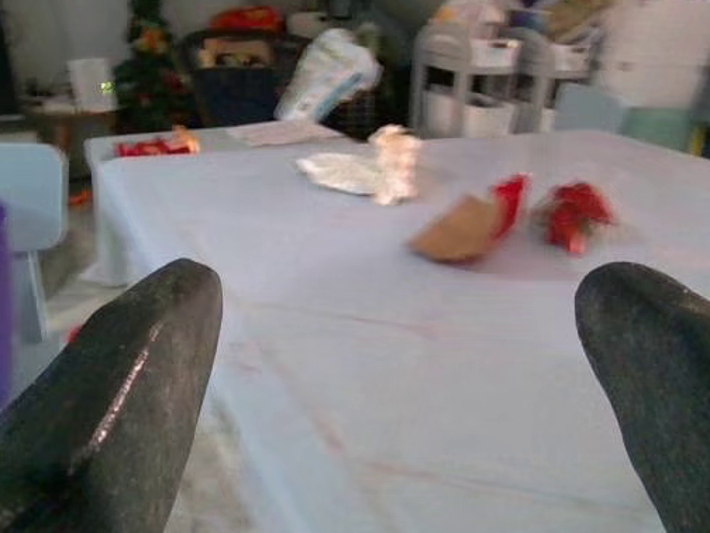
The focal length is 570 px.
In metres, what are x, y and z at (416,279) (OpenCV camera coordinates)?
(0.042, 0.009, 0.392)

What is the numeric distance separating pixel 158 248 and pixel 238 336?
109 millimetres

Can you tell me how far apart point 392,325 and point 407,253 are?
0.103 meters

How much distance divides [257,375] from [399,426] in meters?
0.075

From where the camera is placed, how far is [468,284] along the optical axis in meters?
0.393

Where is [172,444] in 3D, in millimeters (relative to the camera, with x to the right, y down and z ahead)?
(-24, 23, 76)

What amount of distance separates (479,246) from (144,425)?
373 millimetres

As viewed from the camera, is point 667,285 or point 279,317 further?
point 279,317

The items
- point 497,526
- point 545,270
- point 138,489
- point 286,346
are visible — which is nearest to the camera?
point 138,489

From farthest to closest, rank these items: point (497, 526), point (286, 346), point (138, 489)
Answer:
1. point (286, 346)
2. point (497, 526)
3. point (138, 489)

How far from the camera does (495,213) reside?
439mm

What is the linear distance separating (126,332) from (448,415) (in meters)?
0.221

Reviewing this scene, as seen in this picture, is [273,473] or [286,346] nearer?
[273,473]

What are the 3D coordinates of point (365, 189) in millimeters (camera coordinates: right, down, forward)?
(10, -73, 540)

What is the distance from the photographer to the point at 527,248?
45.6 cm

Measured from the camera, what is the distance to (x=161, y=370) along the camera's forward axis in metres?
0.071

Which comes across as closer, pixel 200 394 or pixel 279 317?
pixel 200 394

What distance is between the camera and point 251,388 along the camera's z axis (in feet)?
0.901

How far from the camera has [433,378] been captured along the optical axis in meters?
0.294

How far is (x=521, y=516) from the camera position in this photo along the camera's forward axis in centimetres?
21.9

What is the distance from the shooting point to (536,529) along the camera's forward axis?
215 mm

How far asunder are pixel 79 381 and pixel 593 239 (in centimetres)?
48.1

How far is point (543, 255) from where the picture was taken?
44.4cm
